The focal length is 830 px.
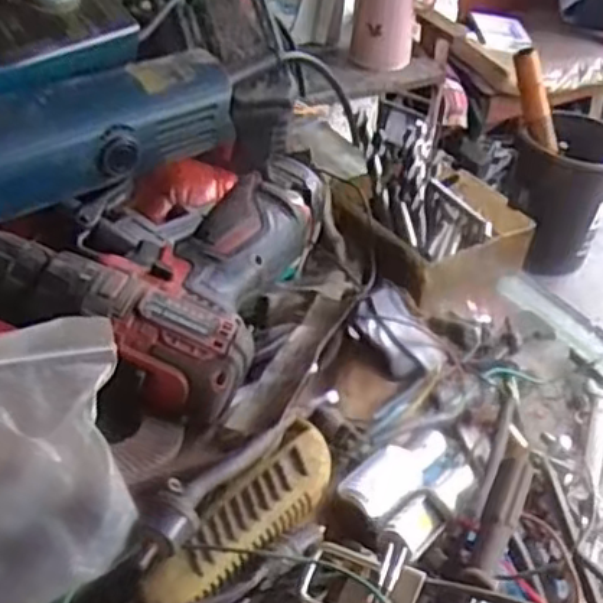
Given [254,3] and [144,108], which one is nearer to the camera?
[144,108]

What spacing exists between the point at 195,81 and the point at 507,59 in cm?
213.8

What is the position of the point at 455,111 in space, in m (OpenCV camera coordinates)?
(0.414, -0.499, 2.320)

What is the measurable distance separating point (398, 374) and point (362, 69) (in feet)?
5.561

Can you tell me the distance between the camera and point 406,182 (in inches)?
23.57

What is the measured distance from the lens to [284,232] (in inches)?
19.01

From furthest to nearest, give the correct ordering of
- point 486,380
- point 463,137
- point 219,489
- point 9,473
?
point 463,137, point 486,380, point 219,489, point 9,473

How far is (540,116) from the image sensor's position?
228.2cm

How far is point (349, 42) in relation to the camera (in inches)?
84.36

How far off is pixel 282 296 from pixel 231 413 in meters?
0.114

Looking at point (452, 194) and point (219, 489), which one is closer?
point (219, 489)

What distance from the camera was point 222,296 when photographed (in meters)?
0.440

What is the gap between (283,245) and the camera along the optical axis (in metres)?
0.482

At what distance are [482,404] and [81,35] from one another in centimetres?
32.3

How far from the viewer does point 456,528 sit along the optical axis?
0.395 metres

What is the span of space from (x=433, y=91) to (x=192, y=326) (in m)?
1.932

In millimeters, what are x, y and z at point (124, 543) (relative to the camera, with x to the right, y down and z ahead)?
(-75, 102, 343)

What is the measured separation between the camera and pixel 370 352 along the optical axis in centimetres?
49.0

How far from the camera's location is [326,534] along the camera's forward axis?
391 mm

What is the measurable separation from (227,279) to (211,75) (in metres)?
0.154

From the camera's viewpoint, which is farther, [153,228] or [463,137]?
[463,137]

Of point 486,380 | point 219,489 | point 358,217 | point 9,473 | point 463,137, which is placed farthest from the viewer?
point 463,137

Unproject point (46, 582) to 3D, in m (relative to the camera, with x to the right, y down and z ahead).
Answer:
(-0.104, 0.114, 0.328)
